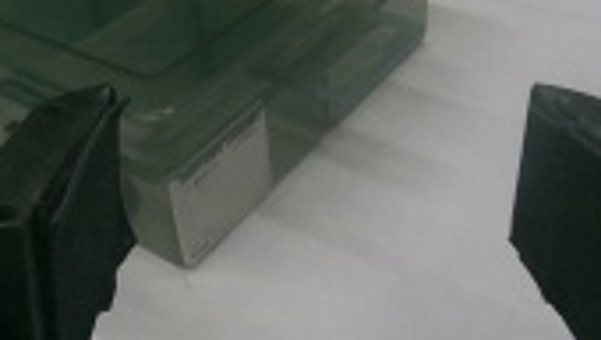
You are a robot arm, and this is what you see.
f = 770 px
1. how far apart the surface at (270, 285) and the surface at (160, 217)
Answer in metres.
About 0.03 meters.
2. how far apart the surface at (422, 295) and the surface at (72, 65)
Answer in metres.
About 0.10 meters.
3. how far apart the surface at (380, 100) and the surface at (450, 281)
Answer in metres.
About 0.07 meters.
4. Which has more distance from the camera: the surface at (380, 100) or the surface at (422, 295)?
The surface at (380, 100).
5. Quick one: depth of the surface at (72, 65) (metres)?
About 0.18 meters.
6. Could you estimate how far the surface at (160, 217) is from the camera (metres)?
About 0.18 meters.
7. depth from camera for the surface at (450, 281)
Answer in metres.
About 0.19 meters.
8. What depth does the camera see the surface at (270, 285) at (metres)?
About 0.19 meters.
